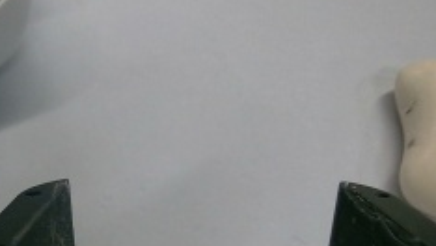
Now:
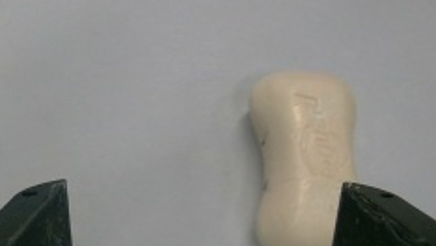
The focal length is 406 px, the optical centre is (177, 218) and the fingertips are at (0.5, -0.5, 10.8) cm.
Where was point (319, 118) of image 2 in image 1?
out of view
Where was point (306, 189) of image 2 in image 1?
out of view
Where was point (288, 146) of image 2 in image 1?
out of view
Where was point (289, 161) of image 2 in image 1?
out of view
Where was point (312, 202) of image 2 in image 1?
out of view
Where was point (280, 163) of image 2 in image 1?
[431, 122]
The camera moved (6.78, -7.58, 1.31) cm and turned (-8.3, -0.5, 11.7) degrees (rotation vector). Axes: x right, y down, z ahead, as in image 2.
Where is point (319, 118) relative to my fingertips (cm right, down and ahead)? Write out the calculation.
In image 1: out of view, so can't triangulate
Depth by eye ≈ 17.6 cm
Right of the camera = (x − centre x) × depth / focal length = (319 − 177) × 17.6 / 406 = 6.2 cm
Down from the camera = (y − centre y) × depth / focal length = (118 − 218) × 17.6 / 406 = -4.3 cm
Offset = (right, down, depth) − fingertips = (6.2, -4.3, 17.6) − (0.5, -0.5, 10.8) = (5.7, -3.8, 6.8) cm
Between the fingers? no
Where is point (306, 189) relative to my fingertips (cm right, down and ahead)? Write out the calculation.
In image 1: out of view, so can't triangulate
Depth by eye ≈ 16.6 cm
Right of the camera = (x − centre x) × depth / focal length = (306 − 177) × 16.6 / 406 = 5.3 cm
Down from the camera = (y − centre y) × depth / focal length = (189 − 218) × 16.6 / 406 = -1.2 cm
Offset = (right, down, depth) − fingertips = (5.3, -1.2, 16.6) − (0.5, -0.5, 10.8) = (4.8, -0.7, 5.8) cm
Between the fingers? no
